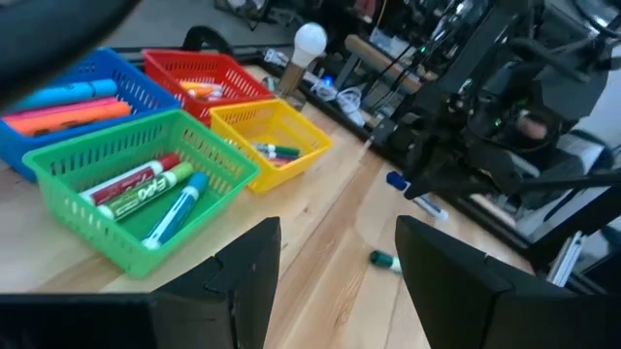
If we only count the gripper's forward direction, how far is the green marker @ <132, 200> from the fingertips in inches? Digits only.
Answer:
5.7
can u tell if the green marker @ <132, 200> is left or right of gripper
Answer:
left
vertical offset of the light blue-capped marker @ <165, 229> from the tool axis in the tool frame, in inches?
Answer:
down: 2.9
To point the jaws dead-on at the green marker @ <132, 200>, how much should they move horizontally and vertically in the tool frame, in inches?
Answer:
left: 6.4, down: 2.1
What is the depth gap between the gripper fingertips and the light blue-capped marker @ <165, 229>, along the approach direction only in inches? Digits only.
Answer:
5.3
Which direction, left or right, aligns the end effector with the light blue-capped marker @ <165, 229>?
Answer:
left
